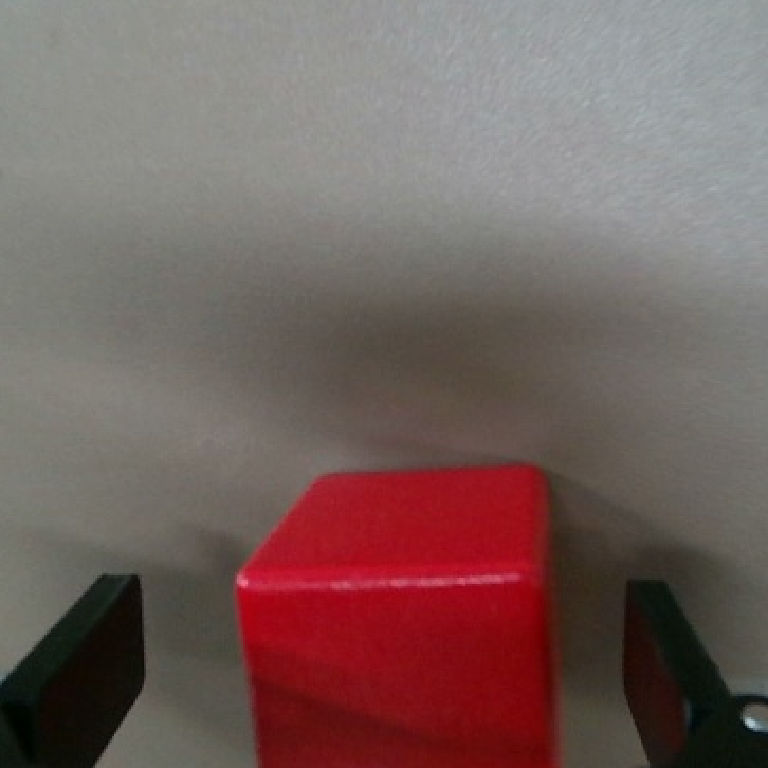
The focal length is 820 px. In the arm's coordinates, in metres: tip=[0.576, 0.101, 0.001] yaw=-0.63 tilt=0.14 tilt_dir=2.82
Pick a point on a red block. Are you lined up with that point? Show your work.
Red block: at (403, 629)
Spot straight below the gripper: (386, 598)
Error right in the image ≈ 0.009 m
Error up in the image ≈ 0.014 m (measured in the arm's xy plane; from this camera angle, the point appears below the landing spot)
Image right, in the arm's axes = (cos(yaw), sin(yaw)) = (cos(-0.63), sin(-0.63)) = (0.808, -0.589)
Image up, in the arm's axes = (-sin(yaw), cos(yaw)) = (0.589, 0.808)
Move = error right · image right + error up · image up = 0.009 · (0.808, -0.589) + 0.014 · (0.589, 0.808) = (0.016, 0.006) m
New position = tip + move = (0.576, 0.101) + (0.016, 0.006) = (0.592, 0.107) m
Distance to move = √(0.016² + 0.006²) = 0.017 m
Lined up (within 0.02 m)? 0.017 < 0.02, so yes
